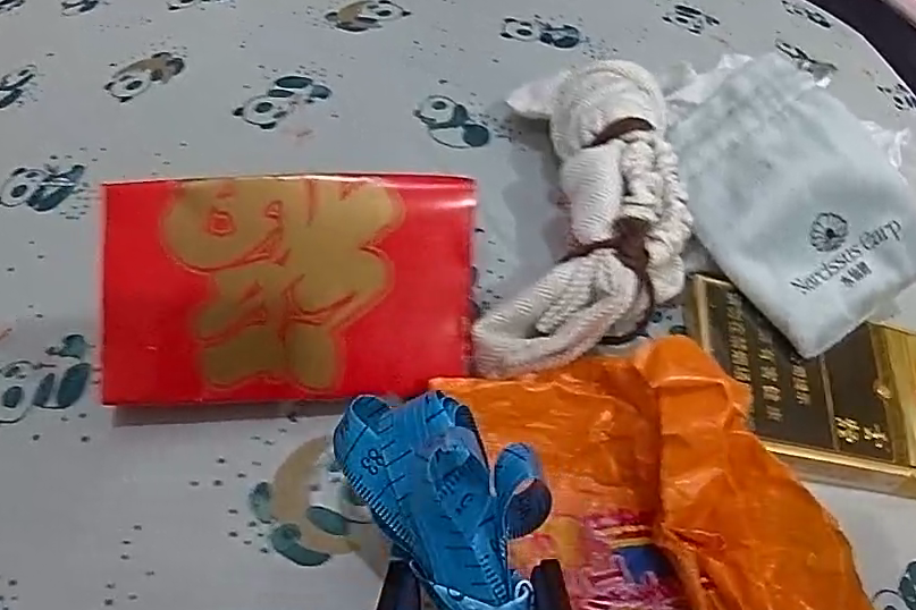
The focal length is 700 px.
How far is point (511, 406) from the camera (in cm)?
16.3
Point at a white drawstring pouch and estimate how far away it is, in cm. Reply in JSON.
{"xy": [811, 219], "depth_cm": 19.4}
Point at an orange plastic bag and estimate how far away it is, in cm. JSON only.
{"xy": [709, 557], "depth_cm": 14.5}
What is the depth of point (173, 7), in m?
0.280
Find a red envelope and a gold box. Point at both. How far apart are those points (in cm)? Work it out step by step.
Red envelope: at (288, 287), depth ≈ 15.7 cm
Gold box: at (866, 400), depth ≈ 18.2 cm
Offset in the image plane ≈ 16.0 cm
Depth offset = 18.2 − 15.7 = 2.5 cm
Total distance = √(offset in the image plane² + depth offset²) = √(16.0² + 2.5²) = 16.2 cm
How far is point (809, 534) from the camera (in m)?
0.145
